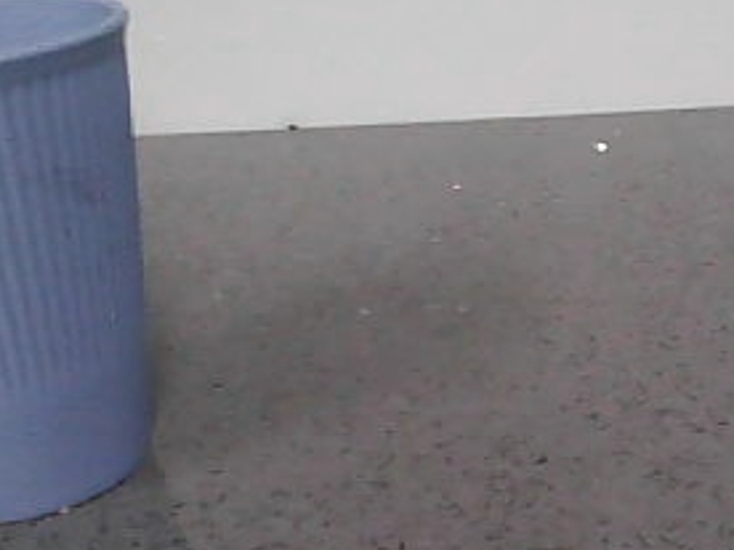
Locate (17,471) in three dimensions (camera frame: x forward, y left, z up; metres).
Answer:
(0.301, 0.077, -0.044)

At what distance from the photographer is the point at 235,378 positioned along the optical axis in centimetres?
36.6

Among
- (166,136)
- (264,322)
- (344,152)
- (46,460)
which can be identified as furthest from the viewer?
(166,136)

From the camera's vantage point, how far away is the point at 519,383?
1.130 ft

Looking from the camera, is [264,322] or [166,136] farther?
[166,136]

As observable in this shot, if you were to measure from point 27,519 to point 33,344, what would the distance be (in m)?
0.046

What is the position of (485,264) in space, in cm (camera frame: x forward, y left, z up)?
(42.7, -3.9, 0.4)

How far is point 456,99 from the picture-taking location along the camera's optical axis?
0.582 m

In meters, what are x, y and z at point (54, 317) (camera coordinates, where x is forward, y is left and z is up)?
(0.289, 0.066, -0.009)

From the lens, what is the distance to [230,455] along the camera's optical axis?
0.325 meters

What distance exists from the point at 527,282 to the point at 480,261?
2.6cm

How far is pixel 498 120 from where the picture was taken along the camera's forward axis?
0.573 m

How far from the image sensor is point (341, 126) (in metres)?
0.589

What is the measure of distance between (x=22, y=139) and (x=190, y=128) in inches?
13.34

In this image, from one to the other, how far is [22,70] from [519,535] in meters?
0.139

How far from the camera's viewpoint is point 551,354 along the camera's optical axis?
358 millimetres

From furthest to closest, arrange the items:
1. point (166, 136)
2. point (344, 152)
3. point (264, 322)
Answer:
1. point (166, 136)
2. point (344, 152)
3. point (264, 322)

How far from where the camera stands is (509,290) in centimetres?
40.3

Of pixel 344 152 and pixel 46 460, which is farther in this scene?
pixel 344 152

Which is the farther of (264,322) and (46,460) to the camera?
(264,322)

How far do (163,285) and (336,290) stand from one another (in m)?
0.061

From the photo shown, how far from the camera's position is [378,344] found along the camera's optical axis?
0.378 m
